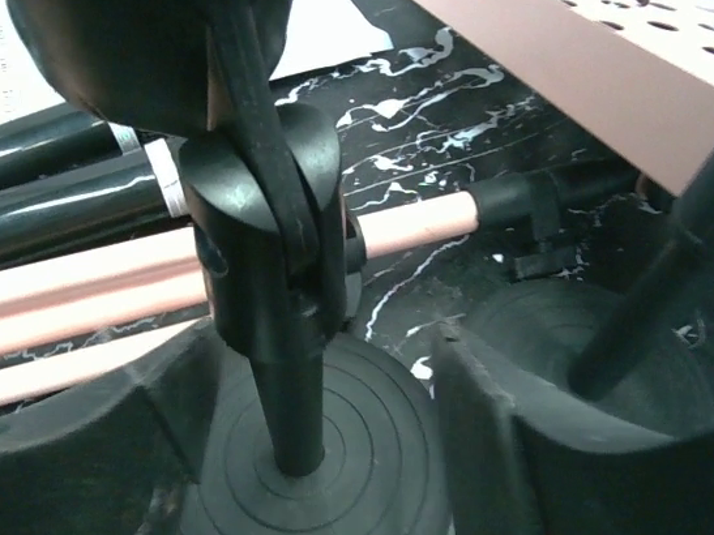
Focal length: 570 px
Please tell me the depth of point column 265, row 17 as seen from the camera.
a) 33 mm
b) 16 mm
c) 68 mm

c

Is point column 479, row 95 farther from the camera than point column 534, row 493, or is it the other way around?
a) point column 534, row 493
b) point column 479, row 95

b

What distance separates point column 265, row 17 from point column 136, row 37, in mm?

15 mm

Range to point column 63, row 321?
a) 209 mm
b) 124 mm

a

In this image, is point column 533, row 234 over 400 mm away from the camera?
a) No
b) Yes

a

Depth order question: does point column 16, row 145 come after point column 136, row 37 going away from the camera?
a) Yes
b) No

a

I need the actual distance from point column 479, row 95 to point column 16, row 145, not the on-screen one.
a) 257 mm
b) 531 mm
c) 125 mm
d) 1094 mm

a

